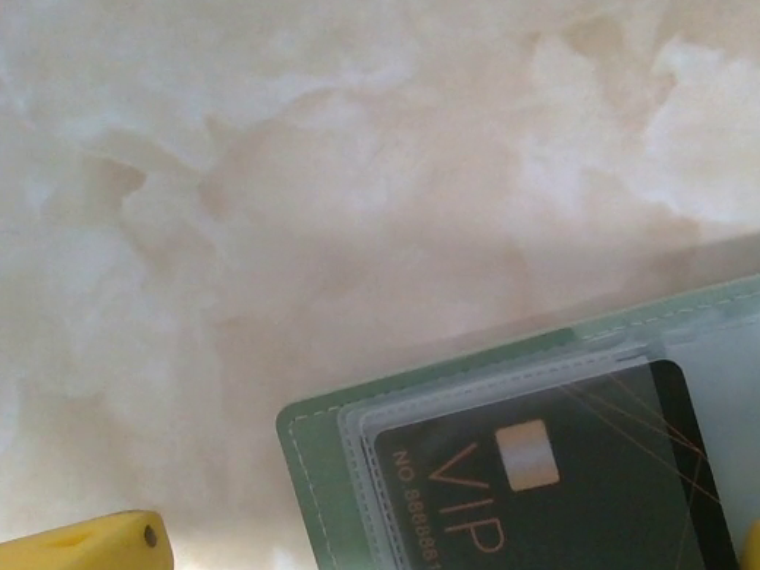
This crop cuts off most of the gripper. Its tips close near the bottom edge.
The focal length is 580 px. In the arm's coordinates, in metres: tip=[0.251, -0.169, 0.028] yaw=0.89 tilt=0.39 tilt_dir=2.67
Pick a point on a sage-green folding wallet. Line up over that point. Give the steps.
Sage-green folding wallet: pixel (528, 509)
Spot straight below the gripper: (458, 524)
Offset right in the picture ≈ 0.012 m
Offset up in the picture ≈ 0.004 m
Picture right, in the arm's axes = (cos(yaw), sin(yaw)) = (cos(0.89), sin(0.89)) = (0.629, 0.777)
Picture up, in the arm's axes = (-sin(yaw), cos(yaw)) = (-0.777, 0.629)
Move = offset right × picture right + offset up × picture up = 0.012 × (0.629, 0.777) + 0.004 × (-0.777, 0.629) = (0.004, 0.012) m
Target = tip + move = (0.251, -0.169) + (0.004, 0.012) = (0.255, -0.157) m
Distance to move = √(0.004² + 0.012²) = 0.013 m
Lined up to begin with (within 0.02 m)? 0.013 < 0.02, so yes
